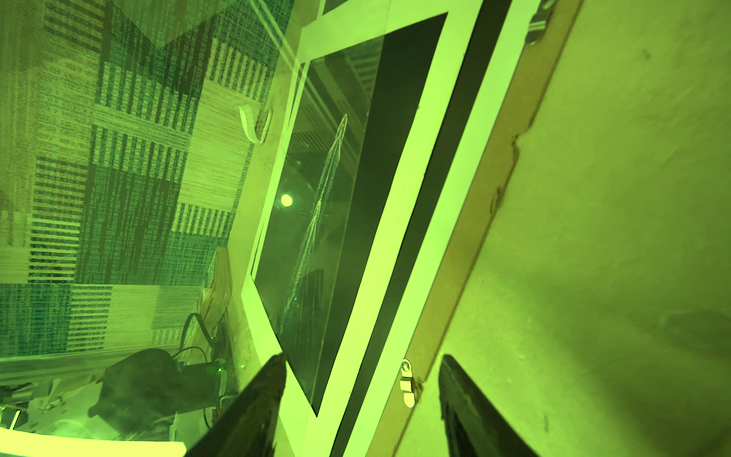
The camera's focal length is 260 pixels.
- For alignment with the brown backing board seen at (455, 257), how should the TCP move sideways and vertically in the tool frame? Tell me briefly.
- About 2.1 in right and 0.3 in up.
